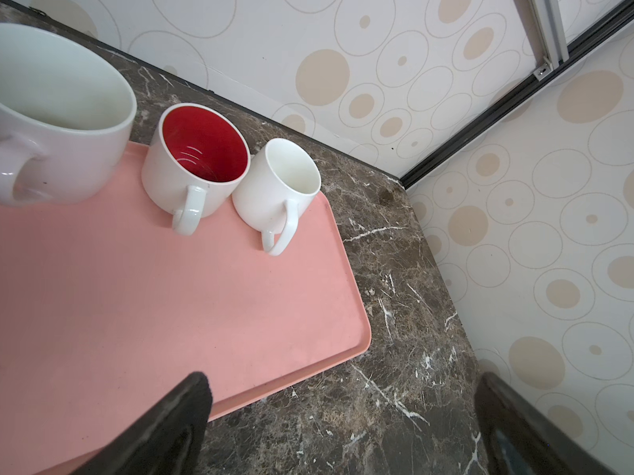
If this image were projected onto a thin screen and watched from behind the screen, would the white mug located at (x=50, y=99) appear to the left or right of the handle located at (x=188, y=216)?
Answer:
right
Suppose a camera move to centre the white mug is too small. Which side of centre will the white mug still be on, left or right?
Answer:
left
